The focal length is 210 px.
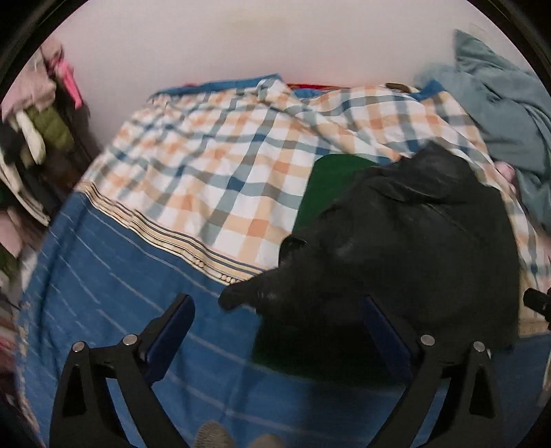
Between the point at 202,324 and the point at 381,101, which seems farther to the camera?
the point at 381,101

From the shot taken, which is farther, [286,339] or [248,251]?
[248,251]

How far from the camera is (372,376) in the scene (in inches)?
6.87

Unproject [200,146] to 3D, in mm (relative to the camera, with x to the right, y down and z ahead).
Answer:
(-185, -205, 453)

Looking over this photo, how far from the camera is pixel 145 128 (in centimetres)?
51.5

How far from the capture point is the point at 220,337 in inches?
9.19

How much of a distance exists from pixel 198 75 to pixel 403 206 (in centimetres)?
88.7

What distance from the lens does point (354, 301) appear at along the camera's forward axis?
174 millimetres

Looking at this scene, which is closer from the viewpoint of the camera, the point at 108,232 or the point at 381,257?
the point at 381,257

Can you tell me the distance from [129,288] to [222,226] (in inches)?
7.53

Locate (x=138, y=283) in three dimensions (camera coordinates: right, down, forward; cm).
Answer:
(-22.2, 8.1, 27.5)

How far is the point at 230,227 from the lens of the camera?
323mm

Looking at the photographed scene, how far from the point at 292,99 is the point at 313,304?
0.538 m

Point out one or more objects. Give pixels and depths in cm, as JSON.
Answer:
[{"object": "checked blanket", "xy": [220, 172], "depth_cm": 39.5}, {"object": "bed", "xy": [114, 293], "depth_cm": 26.4}, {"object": "black jacket", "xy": [406, 241], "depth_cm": 18.6}, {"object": "green garment", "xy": [326, 183], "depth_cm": 28.8}]

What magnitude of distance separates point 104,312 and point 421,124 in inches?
29.60

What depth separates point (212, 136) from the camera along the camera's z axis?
47.2cm

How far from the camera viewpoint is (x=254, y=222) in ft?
1.069

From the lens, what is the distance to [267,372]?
0.681 ft
